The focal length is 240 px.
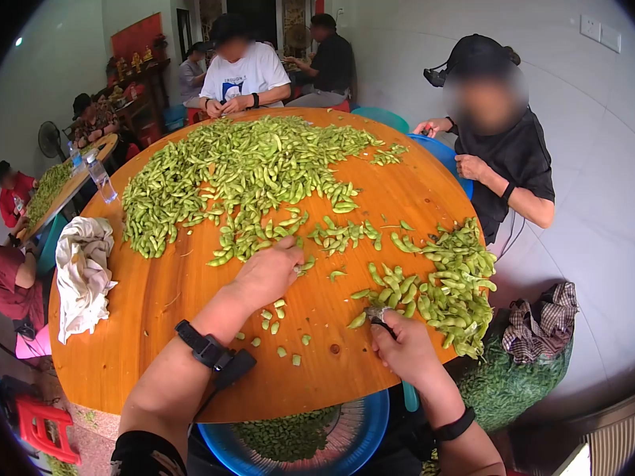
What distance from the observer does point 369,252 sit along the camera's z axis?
1.450 feet

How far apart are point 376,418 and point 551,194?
0.743 meters

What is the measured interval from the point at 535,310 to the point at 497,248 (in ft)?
1.119

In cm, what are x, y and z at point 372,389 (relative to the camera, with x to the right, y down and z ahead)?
(7.5, 21.4, 29.0)

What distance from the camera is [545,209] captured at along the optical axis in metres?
0.470

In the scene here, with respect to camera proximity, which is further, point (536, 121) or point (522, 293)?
point (522, 293)

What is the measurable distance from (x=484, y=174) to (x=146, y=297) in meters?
0.915

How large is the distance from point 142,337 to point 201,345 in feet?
0.639

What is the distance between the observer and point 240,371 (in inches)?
11.58

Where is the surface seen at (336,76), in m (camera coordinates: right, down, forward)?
(0.148, -1.376, 1.752)

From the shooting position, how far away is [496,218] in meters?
0.732

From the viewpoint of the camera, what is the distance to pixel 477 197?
28.82 inches

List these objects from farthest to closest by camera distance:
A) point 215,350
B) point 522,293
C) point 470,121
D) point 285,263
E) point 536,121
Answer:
point 522,293 → point 470,121 → point 536,121 → point 285,263 → point 215,350

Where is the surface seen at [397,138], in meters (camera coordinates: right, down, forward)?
(0.281, -0.356, 0.783)

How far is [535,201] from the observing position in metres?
0.485

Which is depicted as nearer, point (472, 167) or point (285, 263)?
point (285, 263)

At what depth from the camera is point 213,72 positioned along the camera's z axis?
0.970 meters

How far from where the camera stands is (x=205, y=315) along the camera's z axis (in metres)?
0.271

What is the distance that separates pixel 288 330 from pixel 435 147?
0.815 m

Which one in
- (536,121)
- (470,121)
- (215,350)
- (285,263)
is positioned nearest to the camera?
(215,350)

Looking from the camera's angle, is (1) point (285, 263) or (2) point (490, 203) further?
(2) point (490, 203)

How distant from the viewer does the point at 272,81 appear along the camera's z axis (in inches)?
39.31

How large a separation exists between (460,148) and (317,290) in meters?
0.765
